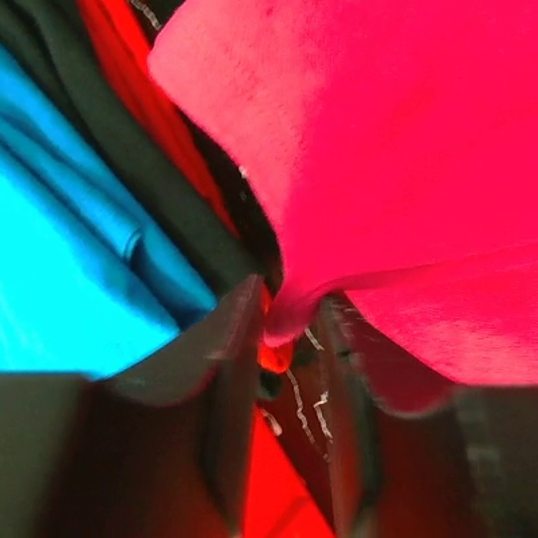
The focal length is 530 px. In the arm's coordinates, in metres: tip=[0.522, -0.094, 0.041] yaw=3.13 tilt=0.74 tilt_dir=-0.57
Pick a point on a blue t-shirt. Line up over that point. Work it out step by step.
Blue t-shirt: at (22, 259)
Going straight down, the gripper lands at: (290, 288)
Gap right in the image ≈ -0.100 m
Gap up in the image ≈ -0.015 m, after correcting for the viewing angle (in raw pixels, the point is above the landing spot)
Image right, in the arm's axes = (cos(yaw), sin(yaw)) = (cos(3.13), sin(3.13)) = (-1.000, 0.012)
Image up, in the arm's axes = (-sin(yaw), cos(yaw)) = (-0.012, -1.000)
Move = gap right × image right + gap up × image up = -0.100 × (-1.000, 0.012) + (-0.015) × (-0.012, -1.000) = (0.100, 0.014) m
Goal = tip + move = (0.522, -0.094) + (0.100, 0.014) = (0.622, -0.080) m
Length of the move = √(0.100² + 0.014²) = 0.101 m
Lined up before the move (within 0.02 m)? 0.101 ≥ 0.02, so no
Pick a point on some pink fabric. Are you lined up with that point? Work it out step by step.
Pink fabric: at (463, 91)
Going straight down, the gripper lands at: (290, 288)
Gap right in the image ≈ 0.034 m
Gap up in the image ≈ 0.059 m
Image right, in the arm's axes = (cos(yaw), sin(yaw)) = (cos(3.13), sin(3.13)) = (-1.000, 0.012)
Image up, in the arm's axes = (-sin(yaw), cos(yaw)) = (-0.012, -1.000)
Move = gap right × image right + gap up × image up = 0.034 × (-1.000, 0.012) + 0.059 × (-0.012, -1.000) = (-0.035, -0.059) m
Goal = tip + move = (0.522, -0.094) + (-0.035, -0.059) = (0.487, -0.153) m
Length of the move = √((-0.035)² + (-0.059)²) = 0.069 m
Lined up (within 0.02 m)? 0.069 ≥ 0.02, so no
